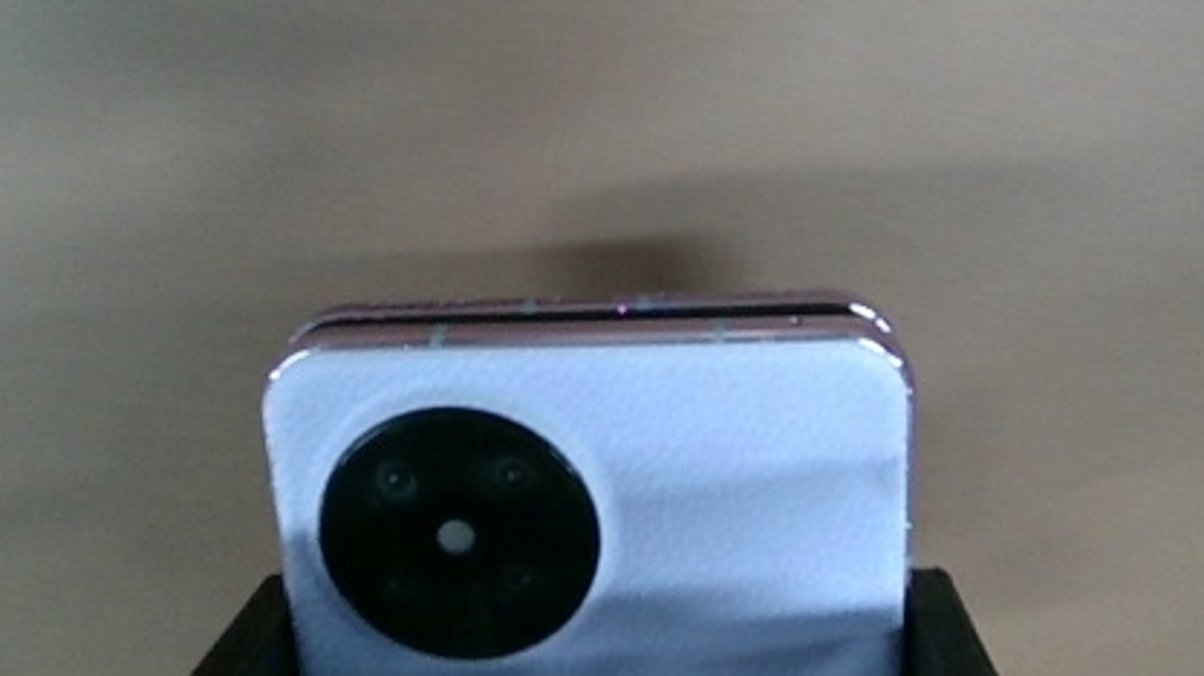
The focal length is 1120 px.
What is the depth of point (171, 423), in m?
0.184
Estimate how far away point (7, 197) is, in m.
0.170
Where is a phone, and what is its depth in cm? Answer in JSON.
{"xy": [590, 509], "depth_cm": 12.7}
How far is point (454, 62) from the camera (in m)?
0.168
